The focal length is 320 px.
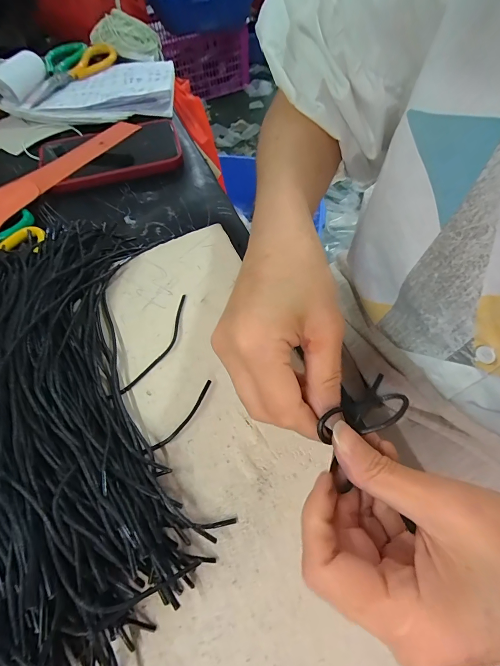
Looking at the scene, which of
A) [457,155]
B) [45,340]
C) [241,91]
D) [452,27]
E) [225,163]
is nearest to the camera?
[452,27]

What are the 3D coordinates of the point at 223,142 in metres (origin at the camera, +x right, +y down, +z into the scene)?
(-0.134, -0.976, 1.657)

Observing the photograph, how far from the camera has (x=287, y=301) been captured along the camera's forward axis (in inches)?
6.17

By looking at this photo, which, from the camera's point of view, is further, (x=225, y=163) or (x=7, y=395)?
(x=225, y=163)

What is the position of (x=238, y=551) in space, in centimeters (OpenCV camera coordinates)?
(-0.7, 13.4, 19.8)

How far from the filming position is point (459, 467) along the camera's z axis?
308mm

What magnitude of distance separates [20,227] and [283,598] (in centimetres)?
40.6

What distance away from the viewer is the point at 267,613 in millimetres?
185

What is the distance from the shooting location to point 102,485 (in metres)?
0.20

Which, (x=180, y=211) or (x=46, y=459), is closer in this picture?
(x=46, y=459)

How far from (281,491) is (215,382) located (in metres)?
0.09

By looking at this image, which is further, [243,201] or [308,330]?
[243,201]

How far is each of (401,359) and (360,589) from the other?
241 millimetres

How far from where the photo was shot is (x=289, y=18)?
0.831 feet

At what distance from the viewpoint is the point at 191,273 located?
29.3 centimetres

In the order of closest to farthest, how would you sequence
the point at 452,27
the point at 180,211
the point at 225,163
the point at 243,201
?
the point at 452,27 → the point at 180,211 → the point at 225,163 → the point at 243,201

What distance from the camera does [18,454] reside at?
0.640ft

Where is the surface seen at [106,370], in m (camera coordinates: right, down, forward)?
(-0.112, 0.029, 0.251)

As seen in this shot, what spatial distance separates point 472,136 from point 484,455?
278 millimetres

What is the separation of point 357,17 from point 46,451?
1.116ft

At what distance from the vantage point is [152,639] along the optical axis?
18.1 cm

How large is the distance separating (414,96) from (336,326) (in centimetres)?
15.0

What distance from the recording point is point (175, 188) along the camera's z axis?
369mm
